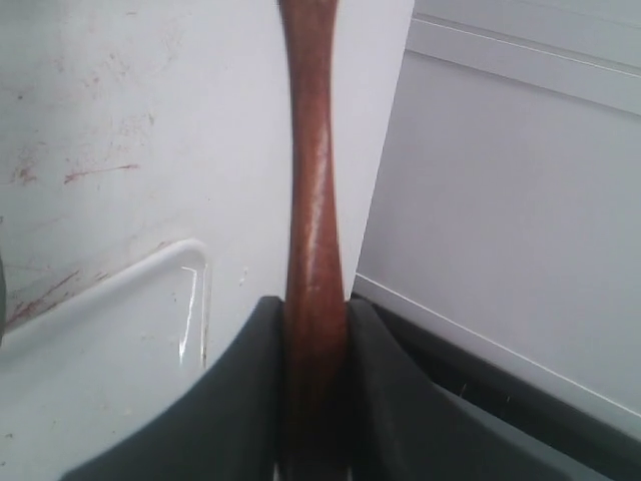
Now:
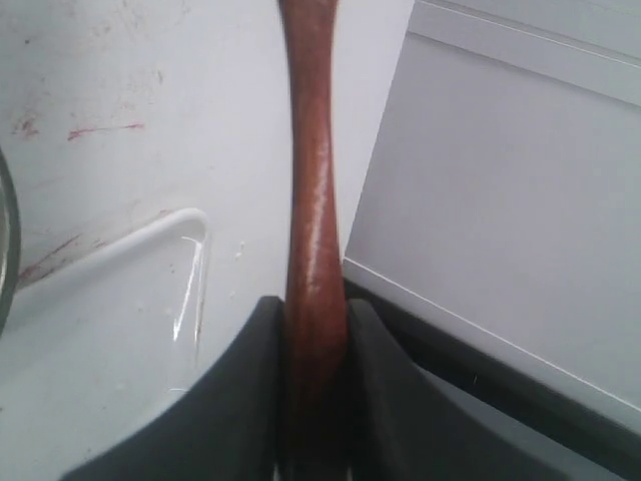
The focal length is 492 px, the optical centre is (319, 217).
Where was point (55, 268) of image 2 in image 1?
[57, 302]
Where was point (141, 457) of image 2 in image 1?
on the gripper
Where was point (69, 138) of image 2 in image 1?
[65, 182]
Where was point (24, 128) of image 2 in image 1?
[21, 176]
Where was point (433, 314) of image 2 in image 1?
[453, 330]
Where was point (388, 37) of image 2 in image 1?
[382, 62]
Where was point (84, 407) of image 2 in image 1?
[92, 434]
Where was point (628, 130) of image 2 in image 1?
[639, 138]
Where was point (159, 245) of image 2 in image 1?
[159, 275]
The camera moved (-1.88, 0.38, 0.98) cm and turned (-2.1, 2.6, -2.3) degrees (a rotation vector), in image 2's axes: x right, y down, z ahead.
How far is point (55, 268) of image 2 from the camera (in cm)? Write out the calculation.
Same point in image 1: (57, 302)
Lens distortion: small
Corrected for the turn = (57, 302) rotated by (2.1, -2.6, 2.3) degrees = (26, 274)
Shift in x = 26 − 55 = -29 px
Pixels from centre = 26 − 319 = -293 px
Depth = (focal length × move right − pixels from centre × move ahead) / shift = (492 × (-1.88) − (-293) × 0.98) / (-29) = (-924.96 − (-287.14)) / (-29) = -637.82 / (-29) = 22.0 cm
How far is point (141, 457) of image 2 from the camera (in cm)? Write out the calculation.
Same point in image 1: it moves with the camera, so can't triangulate
Depth ≈ 6.1 cm
